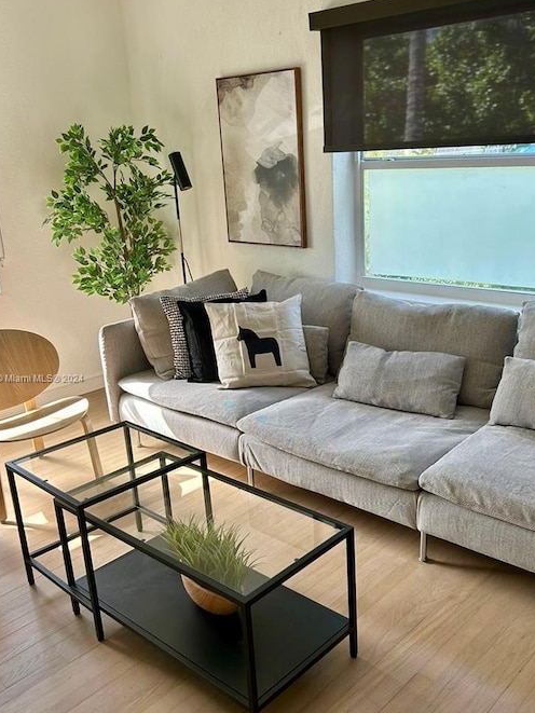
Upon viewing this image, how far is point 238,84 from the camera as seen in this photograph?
3.86 m

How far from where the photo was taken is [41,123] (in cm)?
416

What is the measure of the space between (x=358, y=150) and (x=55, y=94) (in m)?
1.92

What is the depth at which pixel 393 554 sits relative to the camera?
2.60 metres

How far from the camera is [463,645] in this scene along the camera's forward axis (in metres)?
2.11

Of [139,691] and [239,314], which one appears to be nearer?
[139,691]

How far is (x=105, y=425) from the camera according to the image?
159 inches

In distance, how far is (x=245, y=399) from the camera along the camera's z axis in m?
3.17

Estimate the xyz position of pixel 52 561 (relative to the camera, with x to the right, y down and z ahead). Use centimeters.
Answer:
(-82, 79, 268)

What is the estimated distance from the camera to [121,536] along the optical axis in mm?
2101

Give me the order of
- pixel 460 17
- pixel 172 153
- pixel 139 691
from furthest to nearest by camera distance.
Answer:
pixel 172 153, pixel 460 17, pixel 139 691

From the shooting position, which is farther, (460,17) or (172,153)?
(172,153)

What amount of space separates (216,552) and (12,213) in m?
2.89

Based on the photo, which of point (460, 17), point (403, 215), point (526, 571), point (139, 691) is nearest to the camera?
point (139, 691)

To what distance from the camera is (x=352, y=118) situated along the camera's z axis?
344 centimetres

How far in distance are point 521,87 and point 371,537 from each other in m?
1.91

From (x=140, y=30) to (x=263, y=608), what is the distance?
11.9 feet

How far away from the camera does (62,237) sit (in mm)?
4184

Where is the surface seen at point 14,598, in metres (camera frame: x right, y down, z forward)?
(-0.91, 0.87, 2.52)

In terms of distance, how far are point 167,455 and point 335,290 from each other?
1323 millimetres

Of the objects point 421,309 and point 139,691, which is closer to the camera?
point 139,691

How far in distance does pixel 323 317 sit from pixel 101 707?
2023mm

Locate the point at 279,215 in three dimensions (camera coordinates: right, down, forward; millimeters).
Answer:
(70, -777, 3877)
